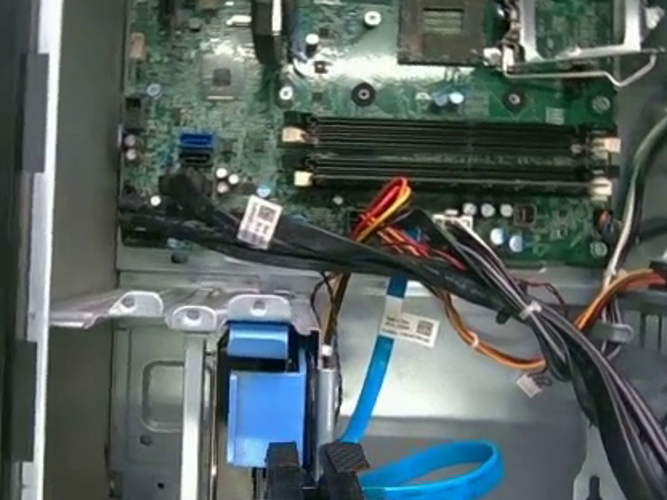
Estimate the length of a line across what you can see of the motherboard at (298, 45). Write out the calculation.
Actual span ≈ 22.3 cm
Opposite edges: (127, 42), (587, 51)
Apparent span = sqrt((587 - 127)^2 + (51 - 42)^2) = 460 px
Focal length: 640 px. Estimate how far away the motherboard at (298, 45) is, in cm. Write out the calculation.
Distance from the camera = focal length * actual span / apparent span = 640 * 22.3 / 460 = 31.0 cm
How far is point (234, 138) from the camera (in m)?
0.318
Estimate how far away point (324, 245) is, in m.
0.244
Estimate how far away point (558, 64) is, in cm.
31.2
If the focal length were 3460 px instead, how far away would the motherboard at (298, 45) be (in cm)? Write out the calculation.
Distance from the camera = focal length * actual span / apparent span = 3460 * 22.3 / 460 = 167.7 cm
